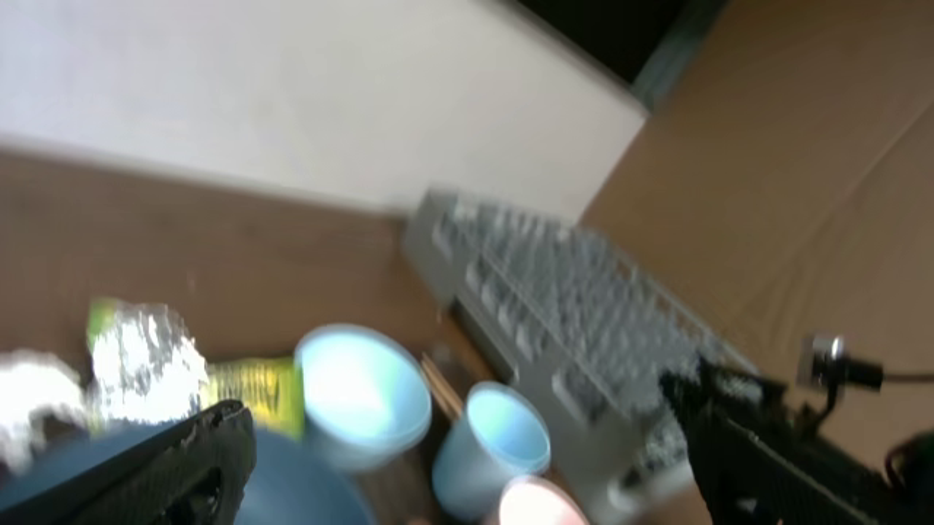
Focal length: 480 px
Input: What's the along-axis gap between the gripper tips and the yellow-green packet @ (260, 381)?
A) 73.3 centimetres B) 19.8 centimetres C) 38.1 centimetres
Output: B
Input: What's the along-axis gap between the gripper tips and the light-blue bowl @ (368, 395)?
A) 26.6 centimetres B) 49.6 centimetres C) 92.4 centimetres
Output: A
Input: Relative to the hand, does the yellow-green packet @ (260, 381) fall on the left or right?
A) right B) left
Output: B
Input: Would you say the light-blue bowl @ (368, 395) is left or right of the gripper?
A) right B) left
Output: B
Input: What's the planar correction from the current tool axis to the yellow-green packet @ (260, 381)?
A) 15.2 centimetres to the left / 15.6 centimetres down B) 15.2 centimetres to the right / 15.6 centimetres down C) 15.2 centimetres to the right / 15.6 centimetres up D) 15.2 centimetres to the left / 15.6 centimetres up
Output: A
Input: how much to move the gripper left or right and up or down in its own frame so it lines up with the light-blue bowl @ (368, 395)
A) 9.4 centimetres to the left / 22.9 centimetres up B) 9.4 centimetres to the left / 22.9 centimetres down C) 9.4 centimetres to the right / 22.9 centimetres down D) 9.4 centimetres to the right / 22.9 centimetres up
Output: B
